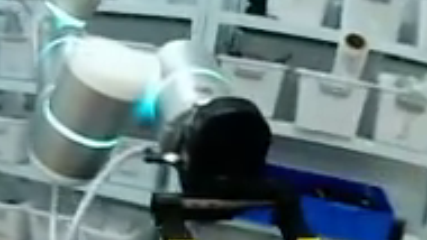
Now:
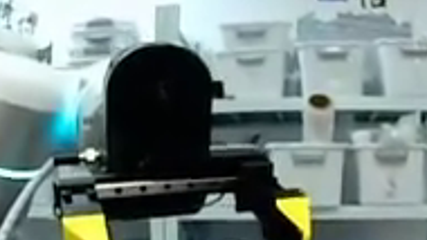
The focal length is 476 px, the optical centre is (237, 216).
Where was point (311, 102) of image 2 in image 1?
[347, 39]
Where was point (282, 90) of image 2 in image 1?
[322, 17]
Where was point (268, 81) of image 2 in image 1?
[311, 5]
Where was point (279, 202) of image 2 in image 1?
out of view
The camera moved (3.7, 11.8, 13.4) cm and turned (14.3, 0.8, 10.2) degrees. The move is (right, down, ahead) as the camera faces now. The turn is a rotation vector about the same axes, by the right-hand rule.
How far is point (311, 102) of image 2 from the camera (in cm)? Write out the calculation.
Same point in image 1: (347, 39)
Lens distortion: too large to triangulate
Estimated depth ≈ 162.0 cm
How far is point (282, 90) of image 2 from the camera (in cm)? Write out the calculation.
Same point in image 1: (322, 17)
Lens distortion: too large to triangulate
Estimated depth ≈ 189.1 cm
